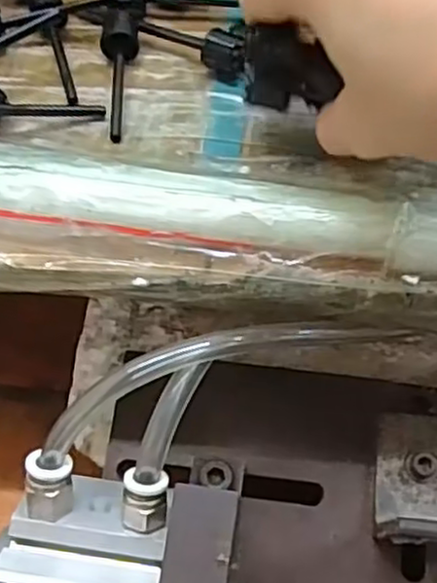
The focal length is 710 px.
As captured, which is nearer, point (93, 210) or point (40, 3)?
point (93, 210)

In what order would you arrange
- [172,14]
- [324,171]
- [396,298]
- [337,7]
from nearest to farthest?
[337,7]
[396,298]
[324,171]
[172,14]

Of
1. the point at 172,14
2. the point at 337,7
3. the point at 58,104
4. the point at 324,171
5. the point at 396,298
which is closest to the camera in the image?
the point at 337,7

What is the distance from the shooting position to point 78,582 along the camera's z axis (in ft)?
0.682

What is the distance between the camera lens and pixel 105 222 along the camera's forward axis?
228mm

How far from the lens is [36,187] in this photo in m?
0.230

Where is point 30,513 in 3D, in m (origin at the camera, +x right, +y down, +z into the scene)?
(-0.060, 0.071, 0.222)

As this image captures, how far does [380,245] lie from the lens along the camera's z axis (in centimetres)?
21.8

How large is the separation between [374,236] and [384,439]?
99mm

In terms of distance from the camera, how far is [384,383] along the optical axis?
29.1 centimetres

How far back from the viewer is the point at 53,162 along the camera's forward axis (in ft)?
0.771

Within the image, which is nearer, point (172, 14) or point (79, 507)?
point (79, 507)

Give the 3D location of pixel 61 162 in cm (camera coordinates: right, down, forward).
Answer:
(-5.1, -4.2, 23.5)

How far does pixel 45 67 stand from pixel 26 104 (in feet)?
0.103

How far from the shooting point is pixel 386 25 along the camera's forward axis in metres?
0.177

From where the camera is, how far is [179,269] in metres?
0.227

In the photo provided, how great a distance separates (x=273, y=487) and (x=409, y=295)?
102mm

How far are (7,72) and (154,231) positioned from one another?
0.114 m

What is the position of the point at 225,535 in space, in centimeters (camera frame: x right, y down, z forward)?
(0.2, 7.2, 20.5)

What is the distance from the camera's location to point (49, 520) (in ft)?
0.725

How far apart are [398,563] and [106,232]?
166mm

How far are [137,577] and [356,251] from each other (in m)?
0.121

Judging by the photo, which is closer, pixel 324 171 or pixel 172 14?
pixel 324 171
